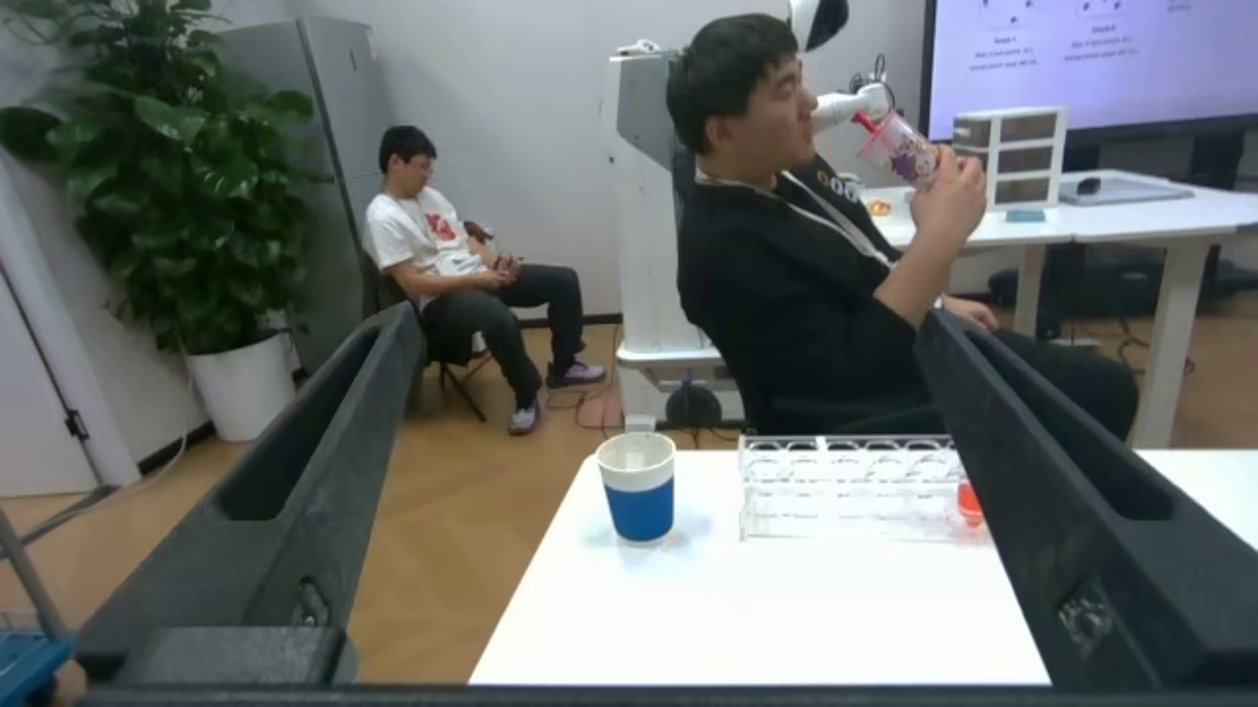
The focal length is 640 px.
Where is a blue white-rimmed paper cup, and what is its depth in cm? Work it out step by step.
Location: (635, 454)
Edge pixels: (635, 433), (635, 541)
Size in pixels = 541 − 433 = 108 px
Real size ≈ 10.5 cm
Depth = focal length × real size / size in pixels = 640 × 10.5 / 108 = 62.2 cm
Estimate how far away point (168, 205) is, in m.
2.315
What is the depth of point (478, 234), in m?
3.351
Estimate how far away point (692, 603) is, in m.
0.539
